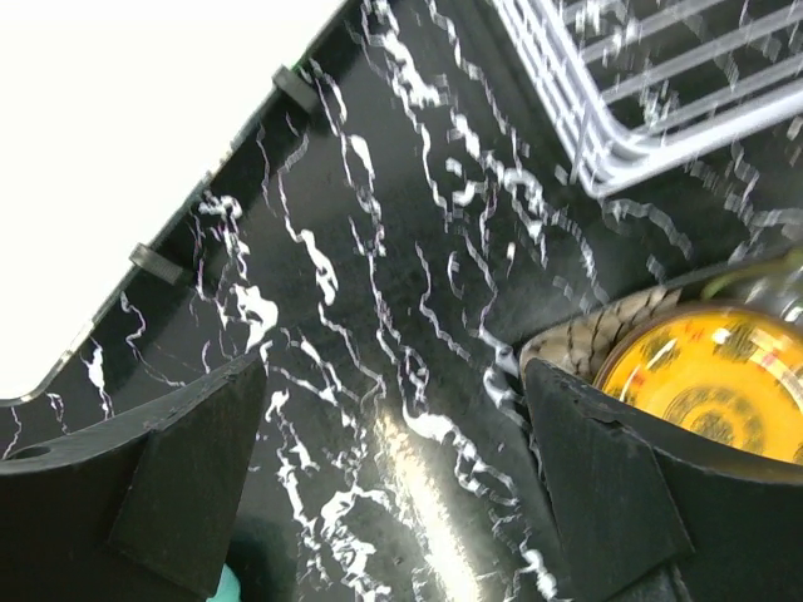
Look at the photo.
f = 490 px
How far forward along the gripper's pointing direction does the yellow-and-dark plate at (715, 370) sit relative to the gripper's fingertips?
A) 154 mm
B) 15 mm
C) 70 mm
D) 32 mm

C

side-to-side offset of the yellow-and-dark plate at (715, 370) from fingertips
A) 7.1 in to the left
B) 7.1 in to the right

B

